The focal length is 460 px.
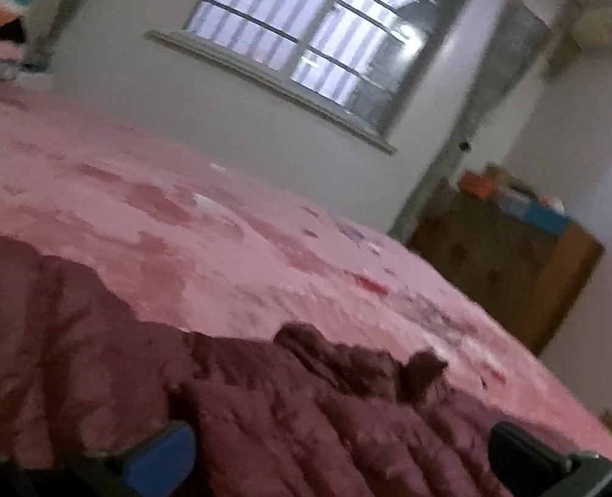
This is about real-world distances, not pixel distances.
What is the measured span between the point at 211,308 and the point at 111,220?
18.1cm

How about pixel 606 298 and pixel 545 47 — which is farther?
pixel 545 47

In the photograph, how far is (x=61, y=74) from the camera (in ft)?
6.57

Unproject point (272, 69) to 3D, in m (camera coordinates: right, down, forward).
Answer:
(-0.198, -1.000, 2.381)

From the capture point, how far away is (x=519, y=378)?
24.63 inches

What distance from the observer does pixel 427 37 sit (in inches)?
95.97

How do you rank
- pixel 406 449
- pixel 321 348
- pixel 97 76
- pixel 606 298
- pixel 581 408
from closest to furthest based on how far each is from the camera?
pixel 406 449 < pixel 321 348 < pixel 581 408 < pixel 606 298 < pixel 97 76

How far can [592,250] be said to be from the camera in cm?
160.8

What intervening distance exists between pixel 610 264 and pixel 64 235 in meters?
1.90

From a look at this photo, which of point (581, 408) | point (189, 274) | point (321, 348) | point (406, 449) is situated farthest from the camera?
point (581, 408)

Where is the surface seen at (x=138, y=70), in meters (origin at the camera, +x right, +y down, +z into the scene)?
(-0.866, -0.935, 2.109)

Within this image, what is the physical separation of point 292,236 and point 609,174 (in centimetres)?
174.5

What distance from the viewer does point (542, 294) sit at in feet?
5.31

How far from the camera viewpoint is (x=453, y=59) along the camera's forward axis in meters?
2.36

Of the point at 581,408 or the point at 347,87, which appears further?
the point at 347,87

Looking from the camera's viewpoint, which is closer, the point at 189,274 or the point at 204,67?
the point at 189,274

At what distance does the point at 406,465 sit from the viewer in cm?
22.8

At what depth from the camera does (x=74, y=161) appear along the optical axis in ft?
1.99

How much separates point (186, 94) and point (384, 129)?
3.570 ft

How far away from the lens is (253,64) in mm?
2258

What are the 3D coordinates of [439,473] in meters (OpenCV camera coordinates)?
(0.076, 0.128, 0.229)

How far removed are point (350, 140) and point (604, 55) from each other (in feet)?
5.21

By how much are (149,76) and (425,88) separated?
4.845 feet
